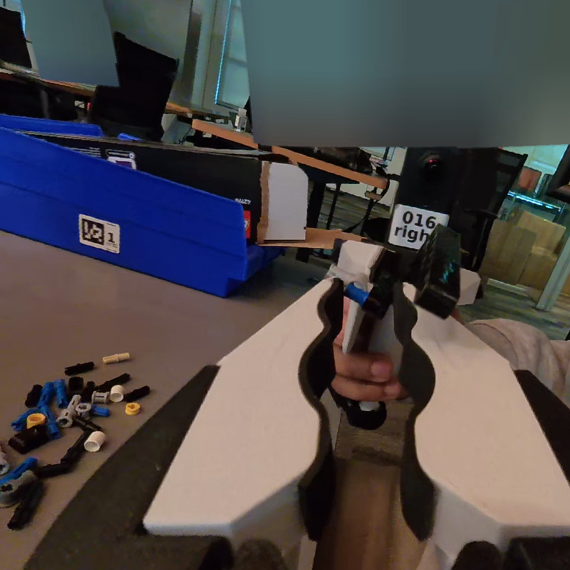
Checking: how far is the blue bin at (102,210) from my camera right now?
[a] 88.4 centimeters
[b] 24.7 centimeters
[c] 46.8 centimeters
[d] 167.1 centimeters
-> c
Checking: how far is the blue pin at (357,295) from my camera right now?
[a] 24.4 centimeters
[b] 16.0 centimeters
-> b
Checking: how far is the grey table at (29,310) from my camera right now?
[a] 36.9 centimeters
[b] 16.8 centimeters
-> a
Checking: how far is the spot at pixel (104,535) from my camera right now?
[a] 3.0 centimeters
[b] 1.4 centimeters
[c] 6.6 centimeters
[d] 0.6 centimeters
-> c
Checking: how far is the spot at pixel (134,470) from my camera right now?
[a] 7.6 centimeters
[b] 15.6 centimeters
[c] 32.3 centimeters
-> a
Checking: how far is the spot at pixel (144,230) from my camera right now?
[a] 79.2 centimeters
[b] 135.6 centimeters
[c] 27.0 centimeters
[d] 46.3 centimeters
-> d
